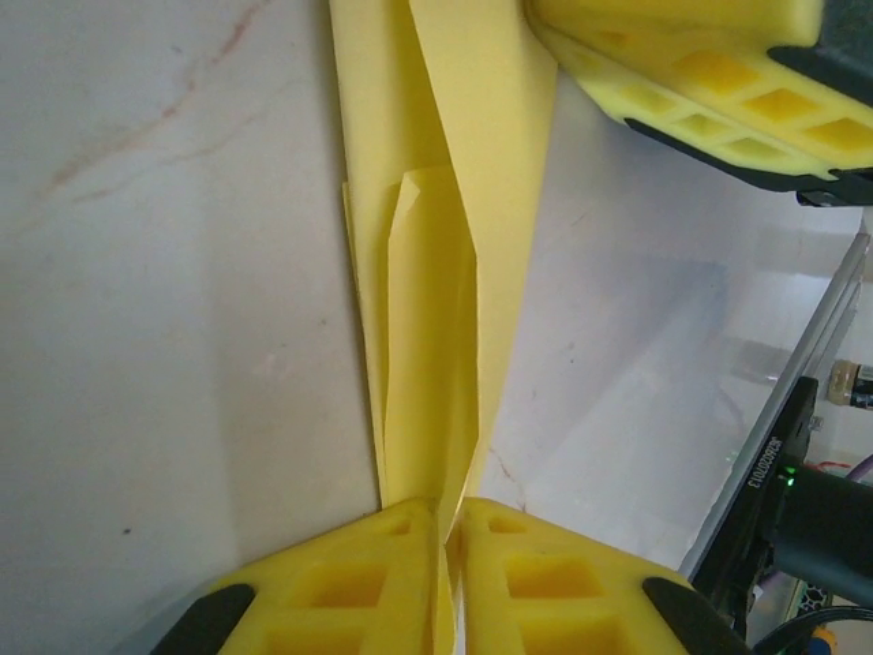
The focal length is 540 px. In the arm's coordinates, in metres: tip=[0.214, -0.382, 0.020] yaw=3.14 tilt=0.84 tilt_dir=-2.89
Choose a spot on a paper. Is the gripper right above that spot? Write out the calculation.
Paper: at (446, 81)
Where the gripper would land: (446, 526)
Gap right in the image ≈ 0.001 m
Gap up in the image ≈ 0.072 m
Image right, in the arm's axes = (cos(yaw), sin(yaw)) = (cos(3.14), sin(3.14)) = (-1.000, 0.002)
Image up, in the arm's axes = (-sin(yaw), cos(yaw)) = (-0.002, -1.000)
Move = gap right × image right + gap up × image up = 0.001 × (-1.000, 0.002) + 0.072 × (-0.002, -1.000) = (-0.001, -0.072) m
New position = tip + move = (0.214, -0.382) + (-0.001, -0.072) = (0.213, -0.454) m
Distance to move = √((-0.001)² + (-0.072)²) = 0.072 m
Lined up (within 0.02 m)? 0.072 ≥ 0.02, so no
